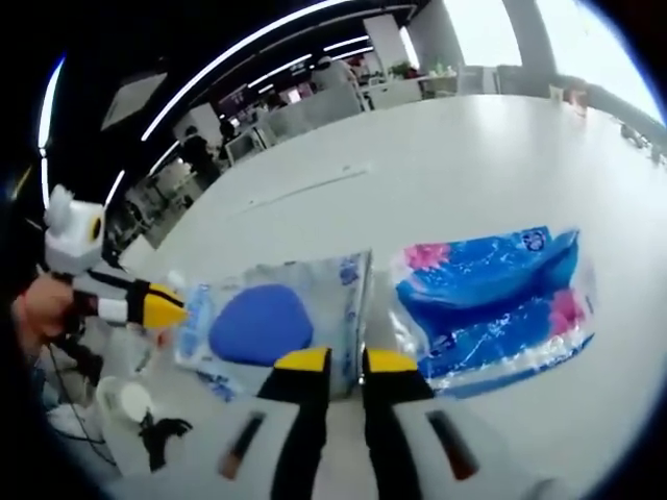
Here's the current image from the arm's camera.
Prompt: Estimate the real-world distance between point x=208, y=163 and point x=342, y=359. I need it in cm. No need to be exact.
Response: 368

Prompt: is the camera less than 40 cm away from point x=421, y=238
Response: Yes.

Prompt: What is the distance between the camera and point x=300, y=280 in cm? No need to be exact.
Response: 18

